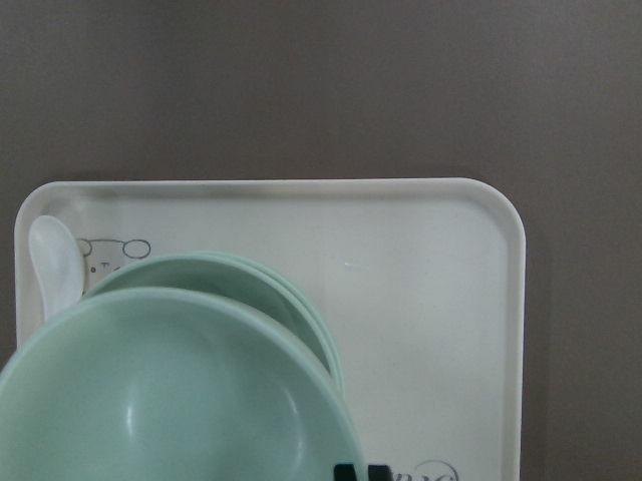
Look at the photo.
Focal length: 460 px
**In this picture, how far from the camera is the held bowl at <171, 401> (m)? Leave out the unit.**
0.198

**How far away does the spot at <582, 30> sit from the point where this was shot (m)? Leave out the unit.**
0.239

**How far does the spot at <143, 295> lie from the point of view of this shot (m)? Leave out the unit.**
0.186

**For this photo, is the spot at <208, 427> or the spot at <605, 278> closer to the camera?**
spot at <208, 427>

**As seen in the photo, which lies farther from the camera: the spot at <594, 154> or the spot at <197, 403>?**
spot at <594, 154>

